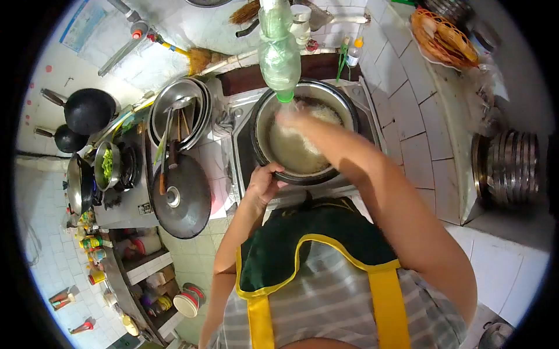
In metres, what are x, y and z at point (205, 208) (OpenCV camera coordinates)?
(-0.278, 0.113, 0.555)

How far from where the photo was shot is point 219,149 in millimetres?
683

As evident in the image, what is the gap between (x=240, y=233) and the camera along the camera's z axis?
0.36 metres

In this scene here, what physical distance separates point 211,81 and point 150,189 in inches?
22.79

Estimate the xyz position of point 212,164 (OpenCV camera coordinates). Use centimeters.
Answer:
(-30.3, -4.6, 68.0)

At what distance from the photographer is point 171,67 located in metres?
0.53

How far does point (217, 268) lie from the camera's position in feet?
1.09

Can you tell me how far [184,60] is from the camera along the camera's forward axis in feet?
1.69

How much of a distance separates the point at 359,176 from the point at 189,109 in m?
0.70

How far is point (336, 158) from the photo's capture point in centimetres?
30.6

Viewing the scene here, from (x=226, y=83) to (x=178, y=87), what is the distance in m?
0.22

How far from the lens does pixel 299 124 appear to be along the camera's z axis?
378 mm

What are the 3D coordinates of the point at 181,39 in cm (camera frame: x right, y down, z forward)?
(-37.9, -48.3, 41.1)

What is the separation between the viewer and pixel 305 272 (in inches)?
7.99

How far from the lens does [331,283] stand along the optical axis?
0.558ft

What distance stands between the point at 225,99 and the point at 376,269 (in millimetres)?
780
